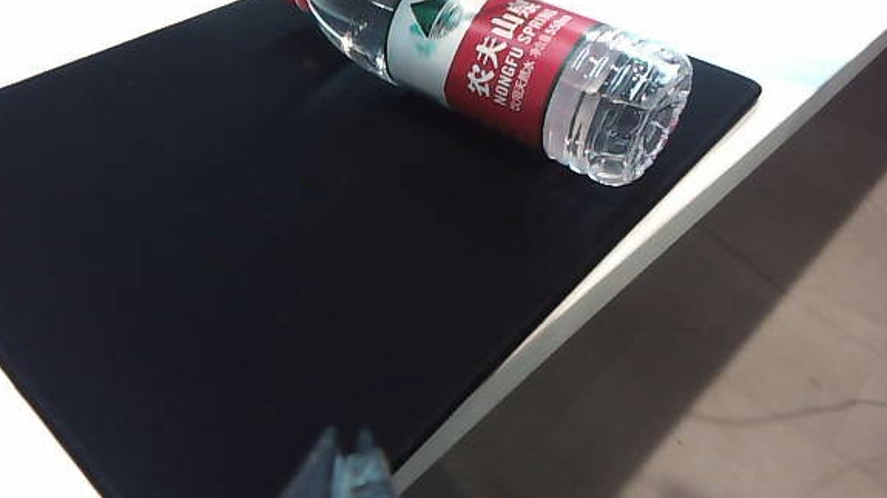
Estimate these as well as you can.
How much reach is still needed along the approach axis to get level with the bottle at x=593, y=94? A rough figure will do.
Something like 20 centimeters.
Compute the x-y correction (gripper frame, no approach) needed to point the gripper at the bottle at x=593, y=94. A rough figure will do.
The gripper should go 8 centimeters right and 3 centimeters down.
